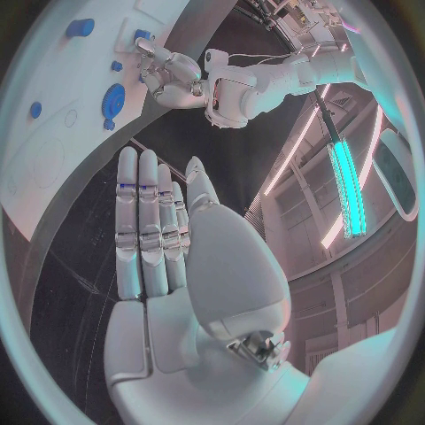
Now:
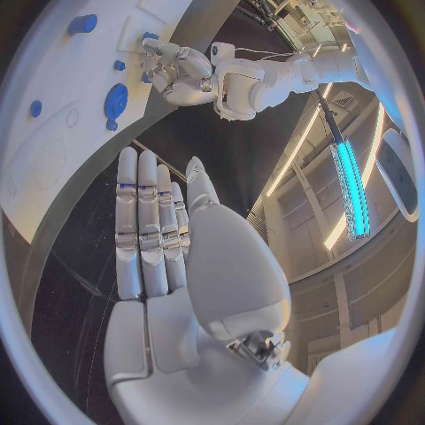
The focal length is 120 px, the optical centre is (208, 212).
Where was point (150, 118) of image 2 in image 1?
[147, 117]
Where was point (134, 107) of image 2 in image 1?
[131, 106]
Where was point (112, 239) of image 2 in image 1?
[110, 238]
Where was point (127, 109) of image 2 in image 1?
[124, 108]
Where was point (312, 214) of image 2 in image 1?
[309, 213]
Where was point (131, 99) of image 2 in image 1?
[128, 99]
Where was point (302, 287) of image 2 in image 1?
[299, 285]
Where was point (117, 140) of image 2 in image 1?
[114, 139]
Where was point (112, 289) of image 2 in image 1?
[111, 286]
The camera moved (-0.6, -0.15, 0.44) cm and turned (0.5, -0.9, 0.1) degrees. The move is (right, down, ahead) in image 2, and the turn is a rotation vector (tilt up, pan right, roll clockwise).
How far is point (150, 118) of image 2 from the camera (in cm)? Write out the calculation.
In image 1: (147, 117)
Lens distortion: too large to triangulate
Estimated depth ≈ 37.9 cm
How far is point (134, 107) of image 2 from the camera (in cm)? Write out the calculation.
In image 1: (131, 106)
Lens distortion: too large to triangulate
Estimated depth ≈ 23.6 cm
